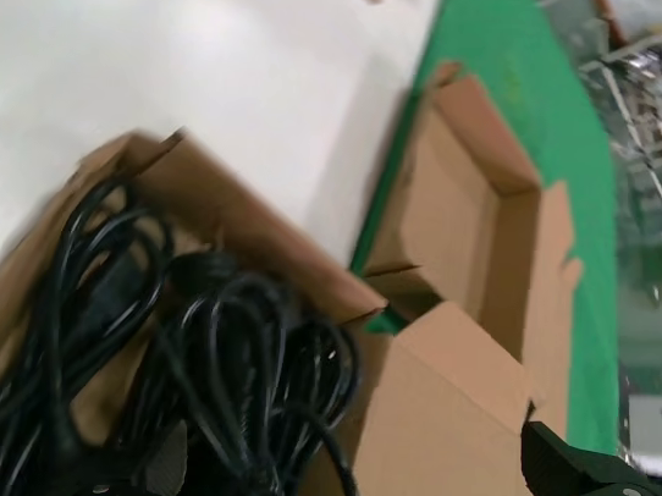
Camera distance of pixel (220,215) (cm)?
27.1 centimeters
How far off is pixel (647,230) from whoever took this picture (cm)?
425.5 centimeters
Which is the far one, pixel (58,38) or pixel (154,36)?
pixel (154,36)
